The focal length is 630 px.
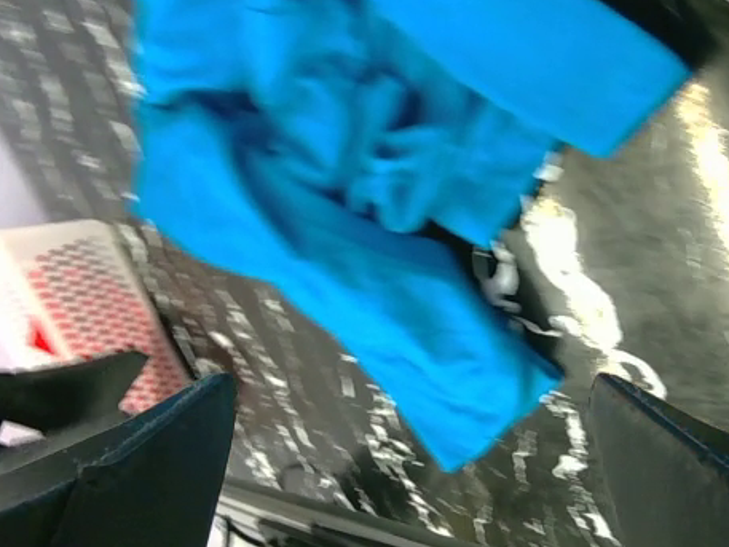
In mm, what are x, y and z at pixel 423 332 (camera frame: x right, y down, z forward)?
(28, 28, 288)

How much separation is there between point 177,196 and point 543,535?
279mm

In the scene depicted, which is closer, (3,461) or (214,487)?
(214,487)

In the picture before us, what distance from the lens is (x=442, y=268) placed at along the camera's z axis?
0.286m

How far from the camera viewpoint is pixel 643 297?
23.7cm

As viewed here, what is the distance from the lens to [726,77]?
184 millimetres

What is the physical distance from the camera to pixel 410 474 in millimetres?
435

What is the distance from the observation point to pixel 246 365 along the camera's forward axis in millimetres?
560

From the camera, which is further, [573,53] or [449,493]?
[449,493]

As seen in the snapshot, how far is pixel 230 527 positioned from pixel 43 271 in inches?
16.23

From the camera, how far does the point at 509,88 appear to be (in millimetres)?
217

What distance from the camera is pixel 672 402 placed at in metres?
0.248

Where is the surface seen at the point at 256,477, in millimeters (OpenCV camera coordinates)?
(-118, 224, 684)

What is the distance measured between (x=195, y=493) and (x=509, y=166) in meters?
0.176

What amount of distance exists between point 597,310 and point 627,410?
0.143m

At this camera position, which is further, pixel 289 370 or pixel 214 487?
pixel 289 370

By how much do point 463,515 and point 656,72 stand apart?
12.50 inches

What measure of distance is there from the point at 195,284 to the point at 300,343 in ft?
0.478

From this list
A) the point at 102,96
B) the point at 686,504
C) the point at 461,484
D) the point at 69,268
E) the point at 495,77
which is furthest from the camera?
the point at 69,268

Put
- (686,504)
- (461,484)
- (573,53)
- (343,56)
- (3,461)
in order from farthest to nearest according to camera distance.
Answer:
1. (461,484)
2. (3,461)
3. (343,56)
4. (573,53)
5. (686,504)

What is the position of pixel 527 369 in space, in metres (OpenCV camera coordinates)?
(0.076, 0.045, 0.286)

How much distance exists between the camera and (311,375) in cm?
47.6

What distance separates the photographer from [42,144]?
2.287 ft
